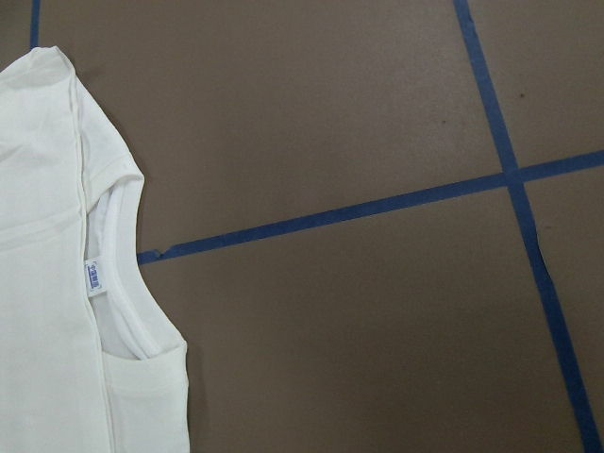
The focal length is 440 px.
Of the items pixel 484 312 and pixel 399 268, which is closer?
pixel 484 312

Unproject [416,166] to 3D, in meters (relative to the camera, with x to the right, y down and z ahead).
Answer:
(0.081, -0.042, 0.311)

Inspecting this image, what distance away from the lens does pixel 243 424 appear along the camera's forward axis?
296 mm

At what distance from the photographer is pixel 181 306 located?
329 mm

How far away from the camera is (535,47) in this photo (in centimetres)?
31.2

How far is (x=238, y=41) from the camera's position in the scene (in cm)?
38.0

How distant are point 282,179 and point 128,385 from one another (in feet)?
0.621

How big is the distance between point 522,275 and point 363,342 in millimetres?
110

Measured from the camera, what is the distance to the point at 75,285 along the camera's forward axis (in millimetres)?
354

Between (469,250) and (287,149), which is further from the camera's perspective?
(287,149)

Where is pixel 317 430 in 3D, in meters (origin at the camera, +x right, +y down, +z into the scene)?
(0.009, 0.133, 0.283)

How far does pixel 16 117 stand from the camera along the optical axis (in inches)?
16.73

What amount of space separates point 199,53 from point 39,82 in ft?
0.569

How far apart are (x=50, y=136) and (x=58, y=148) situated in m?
0.018

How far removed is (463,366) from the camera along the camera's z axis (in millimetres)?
271

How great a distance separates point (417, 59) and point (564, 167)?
131mm

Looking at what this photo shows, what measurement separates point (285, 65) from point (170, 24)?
0.425ft

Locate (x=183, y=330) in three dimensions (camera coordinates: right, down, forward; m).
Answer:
(-0.089, 0.079, 0.324)

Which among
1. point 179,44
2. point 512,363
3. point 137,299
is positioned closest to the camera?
point 512,363

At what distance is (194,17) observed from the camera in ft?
1.313

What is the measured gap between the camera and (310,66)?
355 mm

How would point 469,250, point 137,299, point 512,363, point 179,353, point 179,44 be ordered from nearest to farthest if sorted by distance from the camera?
point 512,363 → point 469,250 → point 179,353 → point 137,299 → point 179,44

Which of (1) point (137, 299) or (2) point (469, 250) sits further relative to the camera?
(1) point (137, 299)
